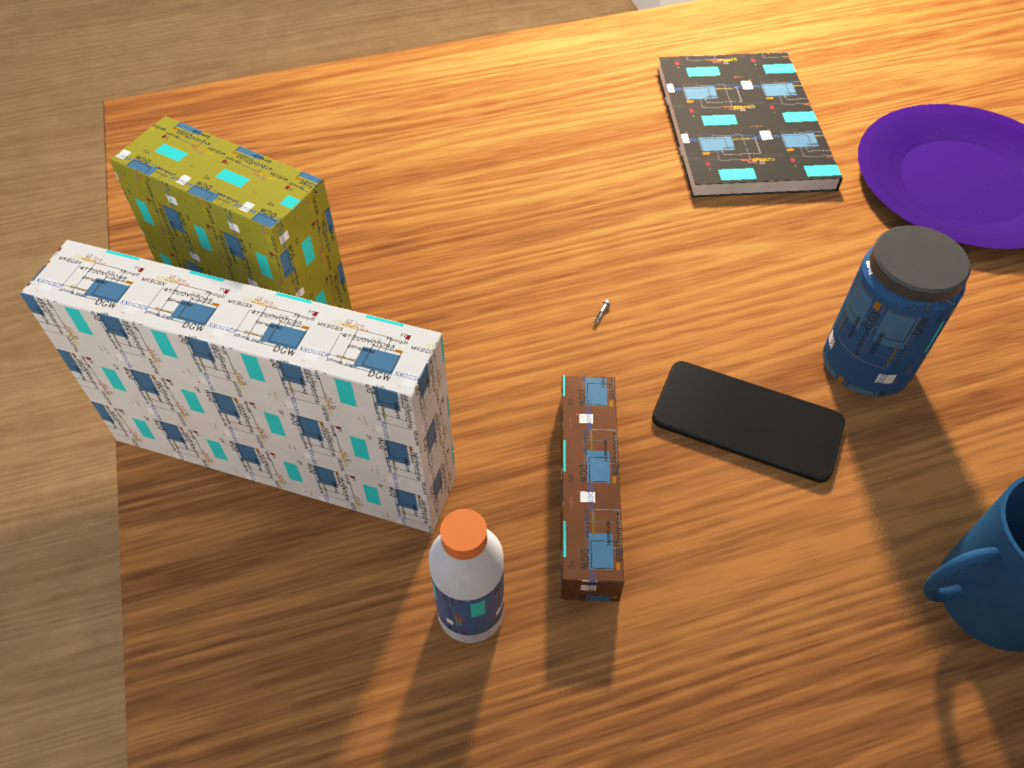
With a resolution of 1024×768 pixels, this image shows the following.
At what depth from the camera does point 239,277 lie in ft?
2.281

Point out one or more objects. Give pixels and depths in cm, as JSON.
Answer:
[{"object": "box", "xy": [590, 491], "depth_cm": 68.8}, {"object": "book", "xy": [745, 126], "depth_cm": 99.0}]

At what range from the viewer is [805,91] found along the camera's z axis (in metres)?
1.059

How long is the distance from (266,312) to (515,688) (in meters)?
0.319

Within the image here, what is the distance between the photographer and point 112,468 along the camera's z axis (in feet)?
4.735

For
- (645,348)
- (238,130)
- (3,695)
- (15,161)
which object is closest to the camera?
(645,348)

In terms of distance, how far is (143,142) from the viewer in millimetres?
675

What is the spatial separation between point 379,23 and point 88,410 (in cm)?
126.0

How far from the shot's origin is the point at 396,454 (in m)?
0.621

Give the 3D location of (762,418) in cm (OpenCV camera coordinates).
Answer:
(21.8, 3.0, 76.4)

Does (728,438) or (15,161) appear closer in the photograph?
(728,438)

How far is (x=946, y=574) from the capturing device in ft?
1.980

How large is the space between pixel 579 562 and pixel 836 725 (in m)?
0.211

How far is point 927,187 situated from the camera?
3.116 feet

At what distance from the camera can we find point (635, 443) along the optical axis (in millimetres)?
758

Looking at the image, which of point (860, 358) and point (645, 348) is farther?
point (645, 348)

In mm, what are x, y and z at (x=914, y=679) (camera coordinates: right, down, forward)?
(292, 214, 637)

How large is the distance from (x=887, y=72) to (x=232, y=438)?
0.896 m
